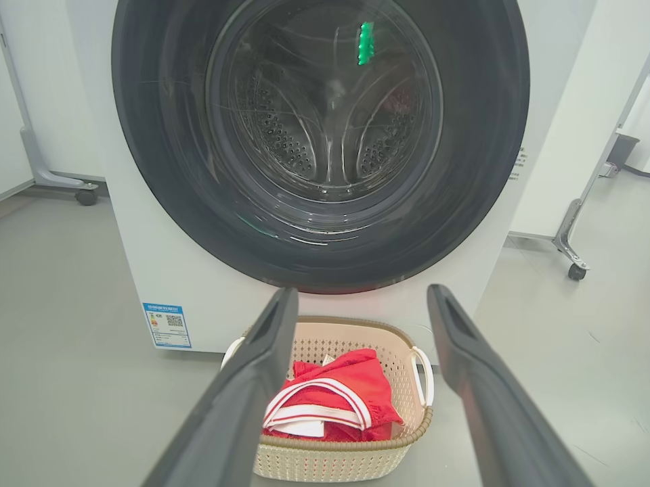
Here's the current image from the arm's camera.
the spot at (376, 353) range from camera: 54cm
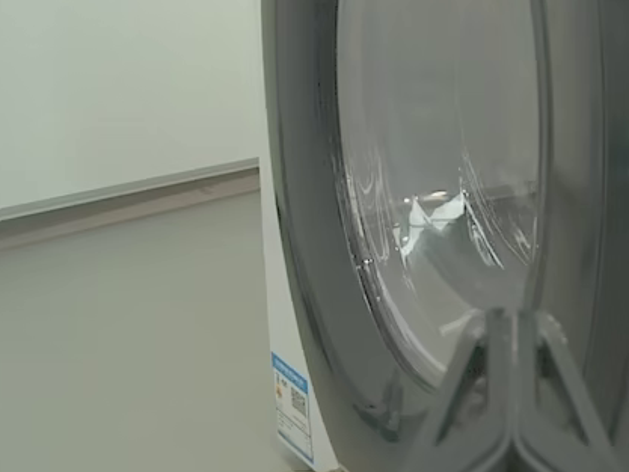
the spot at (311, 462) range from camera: 74cm
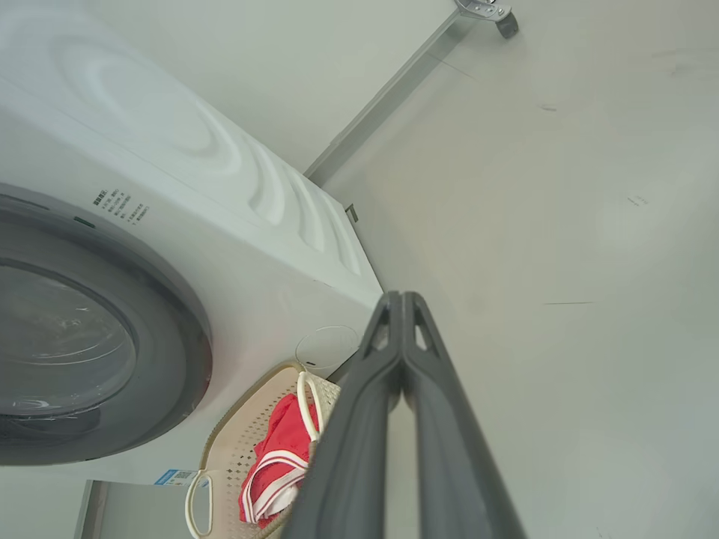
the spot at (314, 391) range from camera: 55cm
